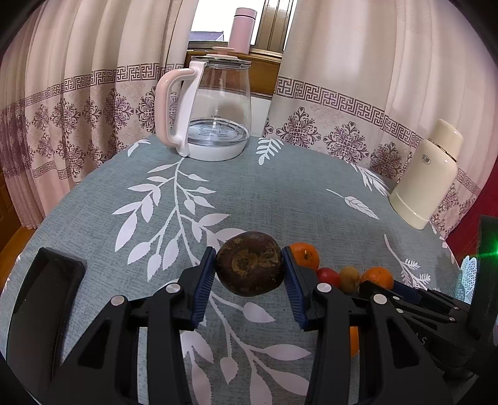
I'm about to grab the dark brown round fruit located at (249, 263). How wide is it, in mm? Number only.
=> 40
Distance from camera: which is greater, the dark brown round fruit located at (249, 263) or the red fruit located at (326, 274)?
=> red fruit
